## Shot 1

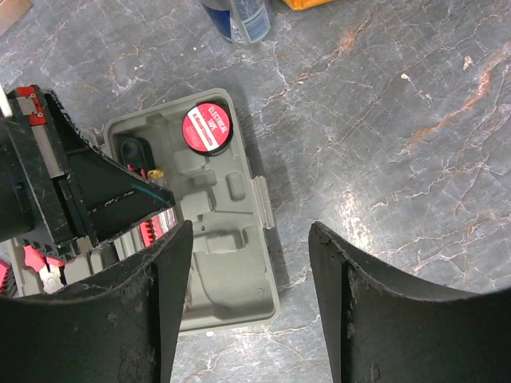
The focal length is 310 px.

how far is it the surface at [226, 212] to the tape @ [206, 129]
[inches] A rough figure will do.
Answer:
3 inches
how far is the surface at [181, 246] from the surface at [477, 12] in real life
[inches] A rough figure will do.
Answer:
11 inches
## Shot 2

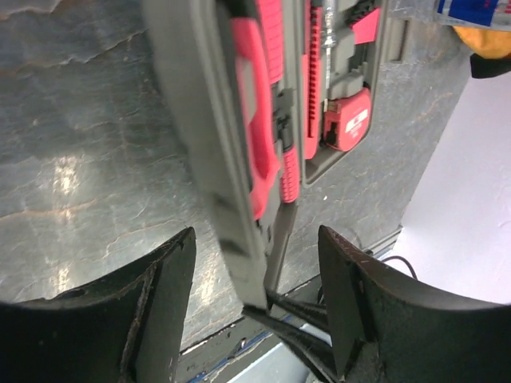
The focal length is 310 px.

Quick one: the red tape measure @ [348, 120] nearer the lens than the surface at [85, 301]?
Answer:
no
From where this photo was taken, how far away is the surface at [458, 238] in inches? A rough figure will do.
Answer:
30 inches
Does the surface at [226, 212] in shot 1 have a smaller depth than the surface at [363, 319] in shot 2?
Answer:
no
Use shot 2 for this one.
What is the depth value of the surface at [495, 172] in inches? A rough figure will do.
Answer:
27 inches
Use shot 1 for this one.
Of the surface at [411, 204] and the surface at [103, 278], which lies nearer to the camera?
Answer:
the surface at [103, 278]
